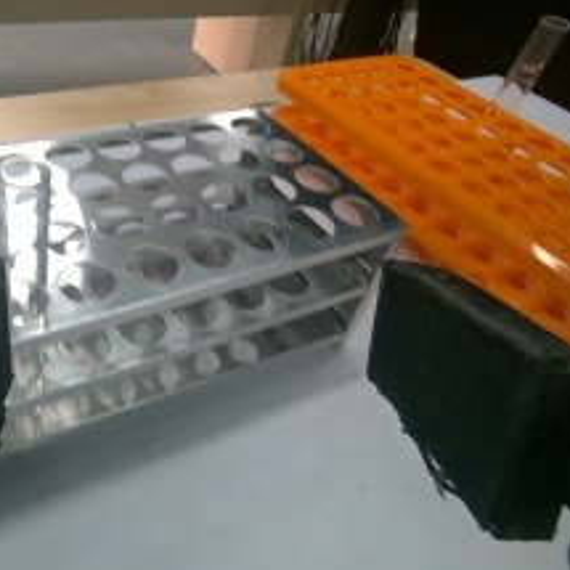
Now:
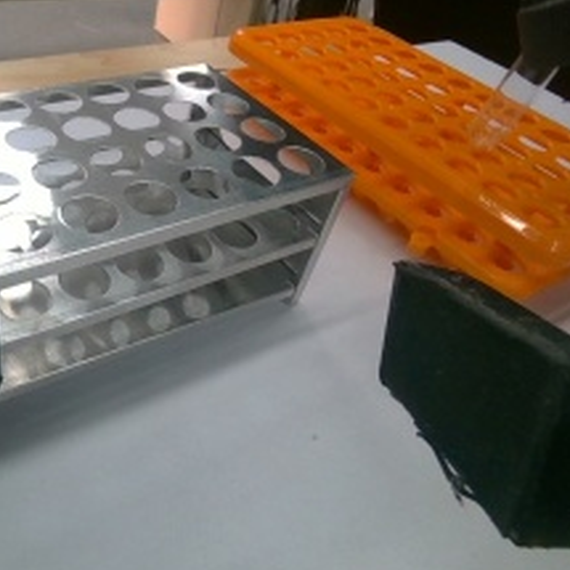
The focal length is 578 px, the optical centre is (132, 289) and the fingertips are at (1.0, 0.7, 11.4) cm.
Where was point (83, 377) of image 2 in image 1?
[131, 419]
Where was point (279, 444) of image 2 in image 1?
[326, 492]
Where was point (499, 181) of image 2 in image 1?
[553, 230]
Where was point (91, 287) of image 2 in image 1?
[146, 333]
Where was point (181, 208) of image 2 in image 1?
[239, 259]
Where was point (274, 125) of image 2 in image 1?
[327, 174]
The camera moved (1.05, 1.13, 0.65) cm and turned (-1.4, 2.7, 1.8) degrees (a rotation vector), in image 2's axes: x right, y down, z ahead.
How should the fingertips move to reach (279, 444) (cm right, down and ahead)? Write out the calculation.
Match in image 1: (326, 492)
Lens distortion: small
With the camera's turn undone = (326, 492) rotated by (1.4, -2.7, -1.8) degrees = (301, 468)
Parallax in y = 468 - 444 = 24 px
Pixels from centre = 468 - 289 = 179 px
Depth = (focal length * move down - pixels from centre * move ahead) / parallax = (578 * 1.13 - 179 * 0.65) / 24 = (653.14 - 116.35) / 24 = 536.79 / 24 = 22.4 cm
Right of the camera = (x - centre x) * depth / focal length = (279 - 132) * 22.4 / 578 = 5.7 cm
Down from the camera = (y - centre y) * depth / focal length = (444 - 289) * 22.4 / 578 = 6.0 cm
Offset = (right, down, depth) - fingertips = (5.7, 6.0, 22.4) - (1.0, 0.7, 11.4) = (4.7, 5.3, 11.0) cm
Would the fingertips close on that exact spot? no
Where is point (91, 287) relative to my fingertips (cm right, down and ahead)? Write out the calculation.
Match in image 1: (146, 333)
Lens distortion: small
With the camera's turn undone = (146, 333) rotated by (1.4, -2.7, -1.8) degrees = (120, 319)
Parallax in y = 319 - 287 = 32 px
Pixels from centre = 319 - 289 = 30 px
Depth = (focal length * move down - pixels from centre * move ahead) / parallax = (578 * 1.13 - 30 * 0.65) / 32 = (653.14 - 19.5) / 32 = 633.64 / 32 = 19.8 cm
Right of the camera = (x - centre x) * depth / focal length = (91 - 132) * 19.8 / 578 = -1.4 cm
Down from the camera = (y - centre y) * depth / focal length = (287 - 289) * 19.8 / 578 = -0.1 cm
Offset = (right, down, depth) - fingertips = (-1.4, -0.1, 19.8) - (1.0, 0.7, 11.4) = (-2.4, -0.8, 8.4) cm
Would the fingertips close on that exact spot? no
